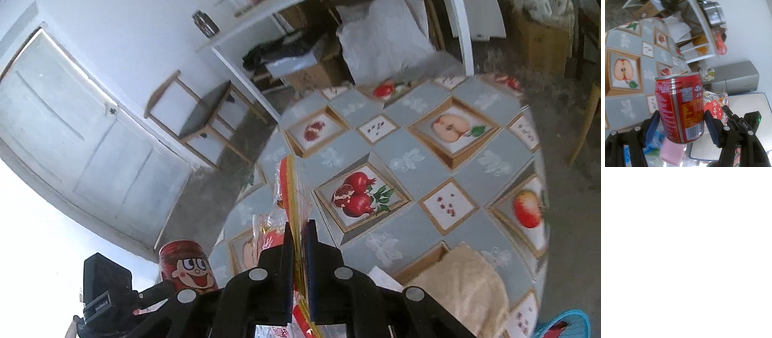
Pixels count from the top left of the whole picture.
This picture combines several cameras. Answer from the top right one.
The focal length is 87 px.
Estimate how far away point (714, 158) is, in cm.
113.3
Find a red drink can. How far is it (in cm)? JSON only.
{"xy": [680, 104], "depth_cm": 9.0}
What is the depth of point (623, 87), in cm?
19.4
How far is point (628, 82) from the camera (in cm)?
21.0
